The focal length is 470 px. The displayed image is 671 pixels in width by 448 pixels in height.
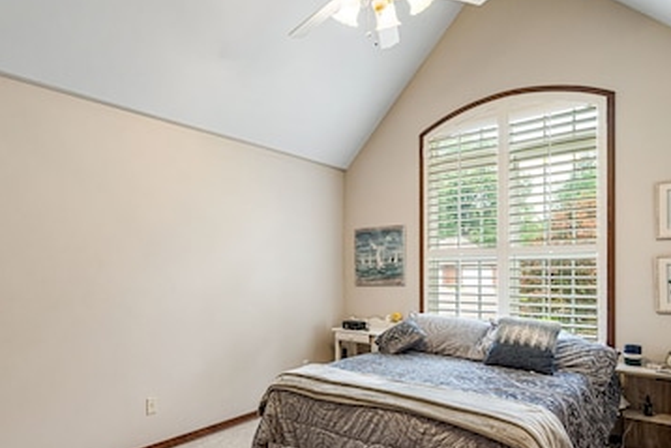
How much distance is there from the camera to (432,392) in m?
2.30

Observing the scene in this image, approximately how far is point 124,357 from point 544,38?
3.94 meters

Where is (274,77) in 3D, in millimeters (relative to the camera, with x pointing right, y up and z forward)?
(-482, 1078, 3752)

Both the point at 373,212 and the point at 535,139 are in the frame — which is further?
the point at 373,212

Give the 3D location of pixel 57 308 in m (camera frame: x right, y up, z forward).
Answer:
(-1.69, -0.52, 2.69)

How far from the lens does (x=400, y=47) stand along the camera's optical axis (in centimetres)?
427

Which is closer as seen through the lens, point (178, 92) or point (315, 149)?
point (178, 92)

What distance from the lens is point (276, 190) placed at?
14.1ft

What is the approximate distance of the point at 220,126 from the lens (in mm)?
3752

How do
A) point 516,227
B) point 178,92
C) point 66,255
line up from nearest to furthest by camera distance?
point 66,255 → point 178,92 → point 516,227

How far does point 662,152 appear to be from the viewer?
11.2 ft

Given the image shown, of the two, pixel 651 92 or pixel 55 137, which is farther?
pixel 651 92

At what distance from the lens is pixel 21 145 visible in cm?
267

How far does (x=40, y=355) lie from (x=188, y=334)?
104cm

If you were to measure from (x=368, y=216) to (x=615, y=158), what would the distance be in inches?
85.5

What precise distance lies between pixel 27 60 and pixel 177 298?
1.70 m

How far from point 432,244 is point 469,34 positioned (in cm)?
181

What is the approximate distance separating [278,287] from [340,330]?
777mm

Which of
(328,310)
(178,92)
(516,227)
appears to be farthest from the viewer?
(328,310)

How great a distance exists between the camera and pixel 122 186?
10.2 ft

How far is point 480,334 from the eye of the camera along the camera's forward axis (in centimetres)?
356

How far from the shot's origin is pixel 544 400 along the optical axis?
232 cm

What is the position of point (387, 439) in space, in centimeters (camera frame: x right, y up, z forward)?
(25, -107, 217)
